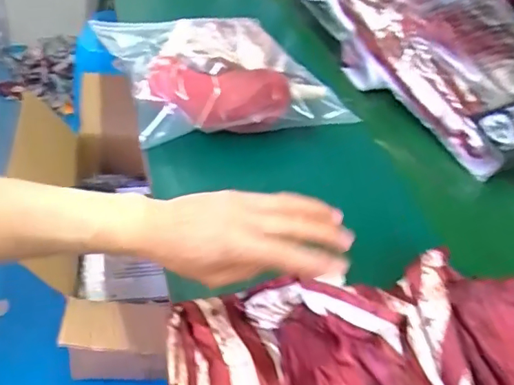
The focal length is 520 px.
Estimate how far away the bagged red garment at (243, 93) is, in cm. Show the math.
Opposite edges: (90, 23), (359, 120)
Real span ≈ 40.8 cm
Apparent span = √((359 - 90)² + (120 - 23)²) = 286 px
Depth = focal length × real span / apparent span = 520 × 40.8 / 286 = 74.2 cm
